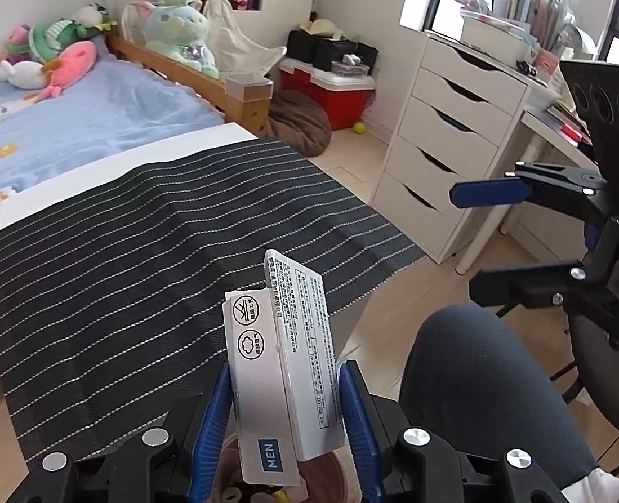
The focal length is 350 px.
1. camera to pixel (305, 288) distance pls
117 millimeters
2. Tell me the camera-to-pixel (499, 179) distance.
209 millimeters
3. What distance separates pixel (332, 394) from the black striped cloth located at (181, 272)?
227 millimeters
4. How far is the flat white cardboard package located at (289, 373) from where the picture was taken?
91 millimeters
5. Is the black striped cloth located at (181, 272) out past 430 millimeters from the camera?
No
